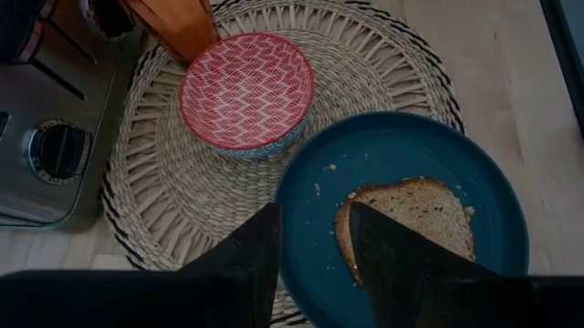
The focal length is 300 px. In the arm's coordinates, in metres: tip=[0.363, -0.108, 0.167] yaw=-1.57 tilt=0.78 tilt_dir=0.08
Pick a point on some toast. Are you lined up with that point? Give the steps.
Toast: pixel (420, 214)
Where the gripper would land if lowered vertically: (320, 266)
Gap right in the picture ≈ 0.086 m
Gap up in the picture ≈ 0.040 m
Picture right, in the arm's axes = (cos(yaw), sin(yaw)) = (cos(-1.57), sin(-1.57)) = (0.001, -1.000)
Picture up, in the arm's axes = (-sin(yaw), cos(yaw)) = (1.000, 0.001)
Move = gap right * picture right + gap up * picture up = 0.086 * (0.001, -1.000) + 0.040 * (1.000, 0.001) = (0.040, -0.086) m
Goal = tip + move = (0.363, -0.108) + (0.040, -0.086) = (0.403, -0.194) m
Length of the move = sqrt(0.040^2 + (-0.086)^2) = 0.095 m
Lined up (within 0.02 m)? 0.095 >= 0.02, so no
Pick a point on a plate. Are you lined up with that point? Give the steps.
Plate: pixel (411, 156)
Where the gripper would land if lowered vertically: (320, 266)
Gap right in the picture ≈ 0.088 m
Gap up in the picture ≈ 0.095 m
Picture right, in the arm's axes = (cos(yaw), sin(yaw)) = (cos(-1.57), sin(-1.57)) = (0.001, -1.000)
Picture up, in the arm's axes = (-sin(yaw), cos(yaw)) = (1.000, 0.001)
Move = gap right * picture right + gap up * picture up = 0.088 * (0.001, -1.000) + 0.095 * (1.000, 0.001) = (0.095, -0.088) m
Goal = tip + move = (0.363, -0.108) + (0.095, -0.088) = (0.458, -0.196) m
Length of the move = sqrt(0.095^2 + (-0.088)^2) = 0.129 m
Lined up (within 0.02 m)? 0.129 >= 0.02, so no
